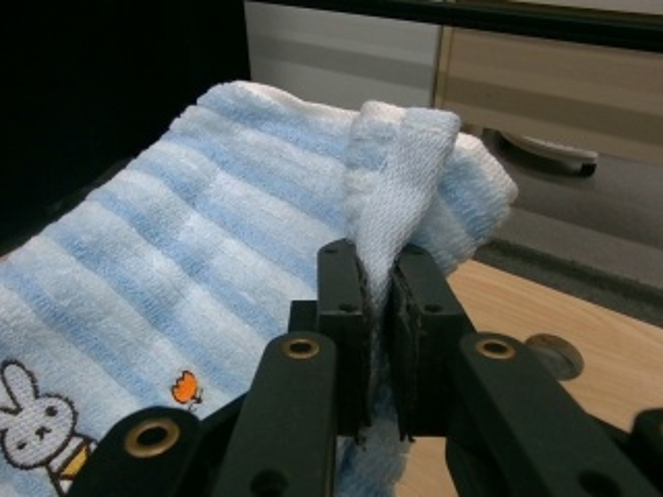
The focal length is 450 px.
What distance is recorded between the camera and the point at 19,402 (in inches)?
4.13

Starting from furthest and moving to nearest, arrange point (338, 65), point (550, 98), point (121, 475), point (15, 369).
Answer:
point (338, 65) > point (550, 98) > point (15, 369) > point (121, 475)

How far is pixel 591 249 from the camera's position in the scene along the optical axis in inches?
54.01

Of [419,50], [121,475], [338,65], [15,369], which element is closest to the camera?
[121,475]

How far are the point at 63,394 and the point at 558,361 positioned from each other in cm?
38.0

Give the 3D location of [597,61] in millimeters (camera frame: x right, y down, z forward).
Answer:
(662, -467, 1112)

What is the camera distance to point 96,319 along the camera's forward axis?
119mm

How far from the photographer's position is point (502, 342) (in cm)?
7.0

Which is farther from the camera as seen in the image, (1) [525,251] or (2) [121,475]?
(1) [525,251]

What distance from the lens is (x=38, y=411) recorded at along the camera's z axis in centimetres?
10.6

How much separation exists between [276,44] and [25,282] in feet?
5.170

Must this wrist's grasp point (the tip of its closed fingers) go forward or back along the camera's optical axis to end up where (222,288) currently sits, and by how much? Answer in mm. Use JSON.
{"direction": "forward", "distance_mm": 19}

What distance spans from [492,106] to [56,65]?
1.162 m

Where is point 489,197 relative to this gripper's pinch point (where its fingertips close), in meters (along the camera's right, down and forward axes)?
(0.033, -0.020, 0.006)

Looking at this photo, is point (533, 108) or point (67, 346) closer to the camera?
point (67, 346)

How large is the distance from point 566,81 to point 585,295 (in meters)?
0.576

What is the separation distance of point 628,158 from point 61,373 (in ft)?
4.639

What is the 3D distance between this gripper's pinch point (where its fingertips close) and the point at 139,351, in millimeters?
63

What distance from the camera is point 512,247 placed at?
4.573ft

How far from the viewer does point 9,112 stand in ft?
3.444

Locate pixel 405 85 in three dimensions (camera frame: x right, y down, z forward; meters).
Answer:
(0.227, -0.501, 1.382)

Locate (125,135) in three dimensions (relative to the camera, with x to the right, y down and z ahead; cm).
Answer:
(-61.2, -33.6, 133.1)

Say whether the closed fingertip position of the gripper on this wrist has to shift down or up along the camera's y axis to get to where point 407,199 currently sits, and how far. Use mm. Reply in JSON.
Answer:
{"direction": "up", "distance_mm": 18}

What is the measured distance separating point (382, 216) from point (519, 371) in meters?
0.052

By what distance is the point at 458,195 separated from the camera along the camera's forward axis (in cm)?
11.9

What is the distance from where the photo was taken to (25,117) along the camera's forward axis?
108.6 cm

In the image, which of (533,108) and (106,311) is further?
(533,108)
